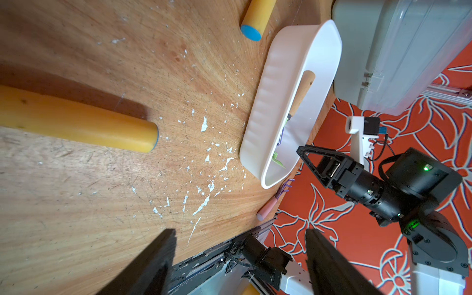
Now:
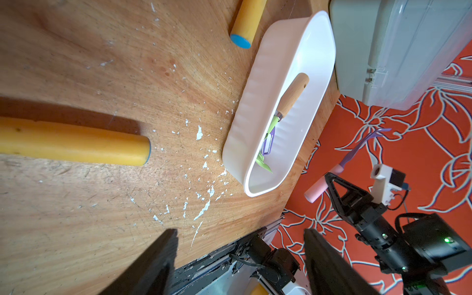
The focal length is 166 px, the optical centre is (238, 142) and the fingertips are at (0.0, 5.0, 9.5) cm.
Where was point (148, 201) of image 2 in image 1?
[150, 192]
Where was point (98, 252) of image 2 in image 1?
[95, 243]
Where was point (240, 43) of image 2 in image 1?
[250, 35]
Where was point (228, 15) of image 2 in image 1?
[240, 6]
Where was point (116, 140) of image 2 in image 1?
[124, 123]
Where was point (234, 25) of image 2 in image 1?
[246, 16]
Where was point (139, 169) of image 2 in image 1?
[143, 158]
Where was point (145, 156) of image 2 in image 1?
[152, 142]
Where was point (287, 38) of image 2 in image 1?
[299, 43]
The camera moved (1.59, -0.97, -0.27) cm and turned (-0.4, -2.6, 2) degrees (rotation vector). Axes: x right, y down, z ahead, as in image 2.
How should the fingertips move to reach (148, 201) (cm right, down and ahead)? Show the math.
In image 1: (150, 192)
Lens distortion: small
Corrected for the turn = (150, 192) rotated by (0.4, 2.6, -2) degrees = (161, 192)
Parallax in x = 161 - 148 = 13 px
Pixels from centre = 161 - 238 = -77 px
Depth = (focal length · move right - pixels from centre · move ahead) / parallax = (166 · 1.59 - (-77) · (-0.27)) / 13 = (263.94 - 20.79) / 13 = 243.15 / 13 = 18.7 cm
Right of the camera ≈ -10.2 cm
Down from the camera ≈ 6.2 cm
From the fingertips = (right, down, depth) - fingertips = (-10.2, 6.2, 18.7) - (0.0, 5.0, 9.5) = (-10.2, 1.2, 9.2) cm
Would the fingertips close on that exact spot? no
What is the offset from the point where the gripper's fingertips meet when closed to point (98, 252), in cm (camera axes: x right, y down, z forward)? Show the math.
In image 1: (95, 243)
Lens distortion: small
Corrected for the turn = (95, 243) rotated by (0.4, 2.6, -2) degrees = (112, 242)
Parallax in x = 112 - 98 = 14 px
Pixels from centre = 112 - 238 = -126 px
Depth = (focal length · move right - pixels from centre · move ahead) / parallax = (166 · 1.59 - (-126) · (-0.27)) / 14 = (263.94 - 34.02) / 14 = 229.92 / 14 = 16.4 cm
Right of the camera ≈ -14.0 cm
Down from the camera ≈ 10.2 cm
From the fingertips = (right, down, depth) - fingertips = (-14.0, 10.2, 16.4) - (0.0, 5.0, 9.5) = (-14.0, 5.2, 6.9) cm
Would the fingertips close on that exact spot? no
